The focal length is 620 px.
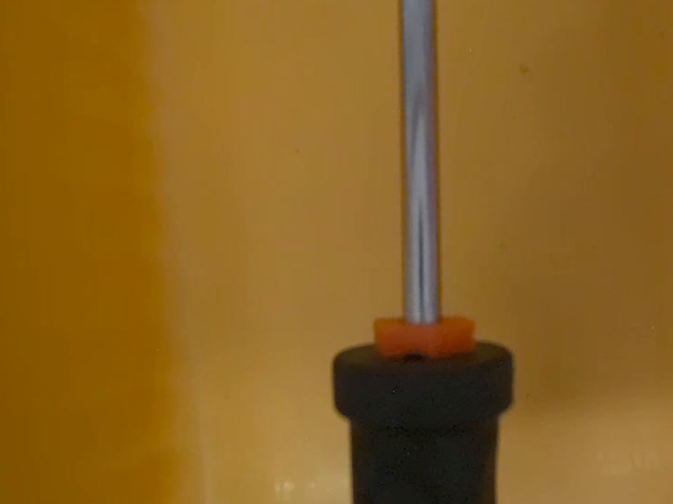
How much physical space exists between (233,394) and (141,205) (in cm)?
5.1

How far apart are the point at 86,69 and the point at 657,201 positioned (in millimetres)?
139

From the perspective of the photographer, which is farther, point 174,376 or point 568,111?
point 174,376

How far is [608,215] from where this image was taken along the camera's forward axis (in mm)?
143

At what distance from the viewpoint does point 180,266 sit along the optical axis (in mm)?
172

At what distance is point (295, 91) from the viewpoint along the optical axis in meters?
0.162

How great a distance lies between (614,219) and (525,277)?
0.084ft

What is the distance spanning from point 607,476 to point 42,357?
0.428ft

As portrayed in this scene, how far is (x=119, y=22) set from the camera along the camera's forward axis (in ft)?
0.540

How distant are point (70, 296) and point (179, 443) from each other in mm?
48

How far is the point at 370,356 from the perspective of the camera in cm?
8.6

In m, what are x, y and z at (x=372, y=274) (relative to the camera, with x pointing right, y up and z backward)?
(0.010, -0.005, -0.159)

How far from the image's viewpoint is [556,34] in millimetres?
144

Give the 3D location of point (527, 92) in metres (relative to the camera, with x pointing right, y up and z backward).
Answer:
(0.048, 0.037, -0.146)

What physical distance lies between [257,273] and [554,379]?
0.080 metres

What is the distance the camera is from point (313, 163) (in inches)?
6.35

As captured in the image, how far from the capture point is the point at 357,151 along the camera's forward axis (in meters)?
0.158

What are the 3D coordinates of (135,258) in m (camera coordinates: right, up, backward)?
(-0.048, -0.001, -0.165)

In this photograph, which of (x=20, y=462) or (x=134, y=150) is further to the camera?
(x=134, y=150)

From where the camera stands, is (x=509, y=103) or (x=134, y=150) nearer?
(x=509, y=103)

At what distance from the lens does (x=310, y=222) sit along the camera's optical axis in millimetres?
162
